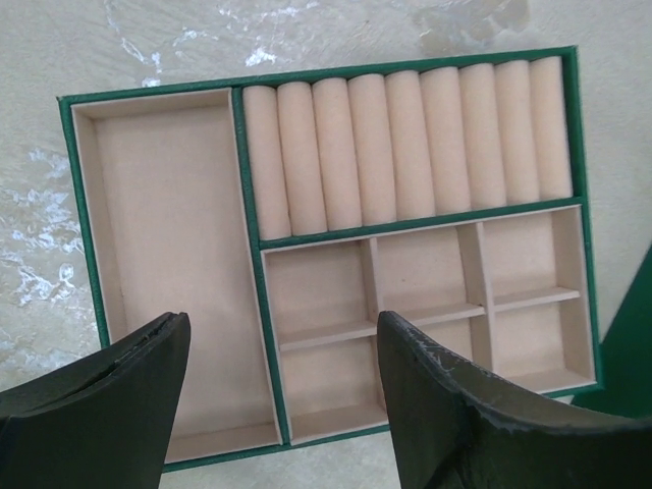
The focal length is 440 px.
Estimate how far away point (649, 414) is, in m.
0.19
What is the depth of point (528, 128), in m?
0.19
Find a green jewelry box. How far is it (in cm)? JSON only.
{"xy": [331, 196], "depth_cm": 18.3}
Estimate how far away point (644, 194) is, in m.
0.22
